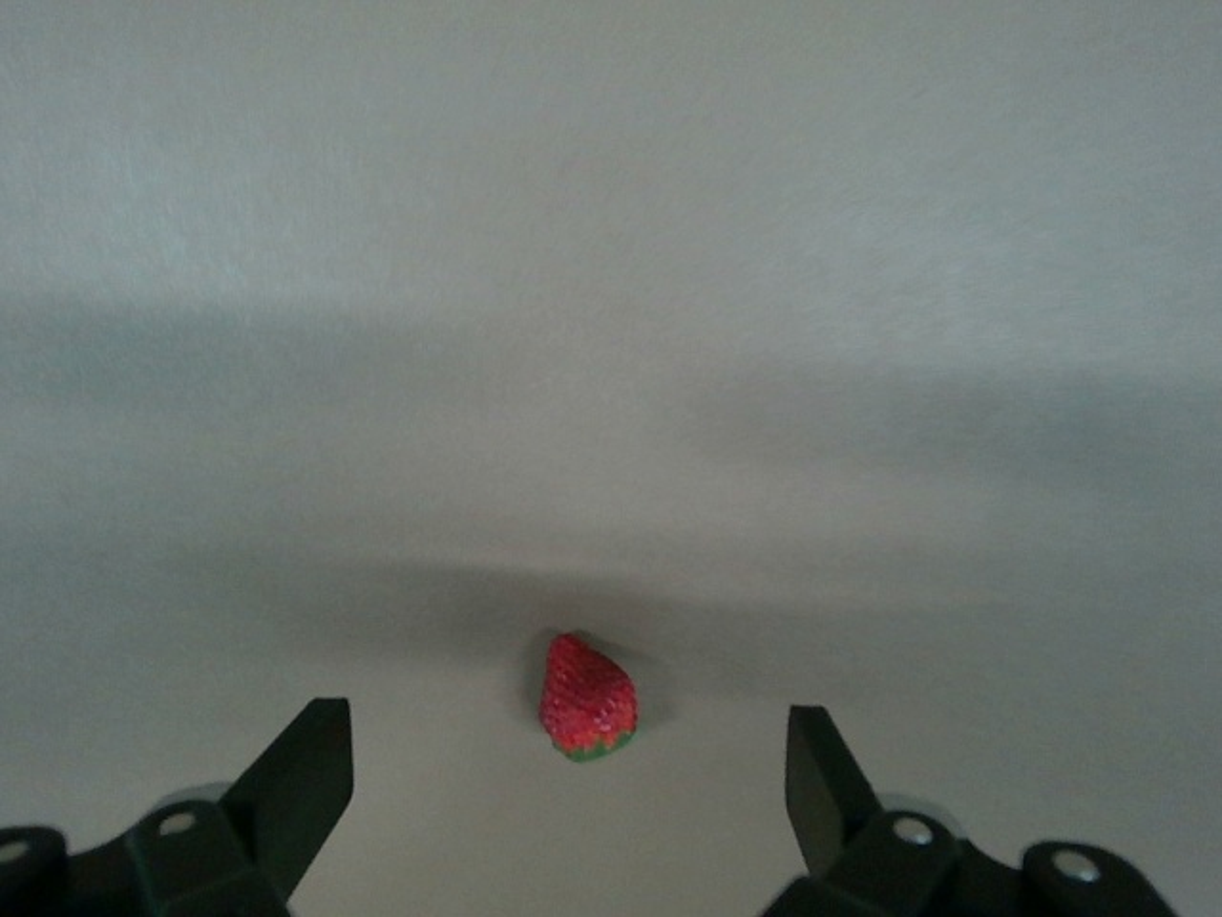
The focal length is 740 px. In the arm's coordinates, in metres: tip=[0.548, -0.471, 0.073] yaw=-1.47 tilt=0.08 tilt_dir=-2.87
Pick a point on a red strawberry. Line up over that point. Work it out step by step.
Red strawberry: at (587, 707)
Spot straight below the gripper: (581, 620)
Offset right in the image ≈ 0.002 m
Offset up in the image ≈ -0.020 m
Image right, in the arm's axes = (cos(yaw), sin(yaw)) = (cos(-1.47), sin(-1.47)) = (0.101, -0.995)
Image up, in the arm's axes = (-sin(yaw), cos(yaw)) = (0.995, 0.101)
Move = offset right · image right + offset up · image up = 0.002 · (0.101, -0.995) + (-0.020) · (0.995, 0.101) = (-0.020, -0.004) m
New position = tip + move = (0.548, -0.471) + (-0.020, -0.004) = (0.528, -0.475) m
Length of the move = √((-0.020)² + (-0.004)²) = 0.02040 m
Lined up before the move (within 0.02 m)? 0.02040 ≥ 0.02, so no
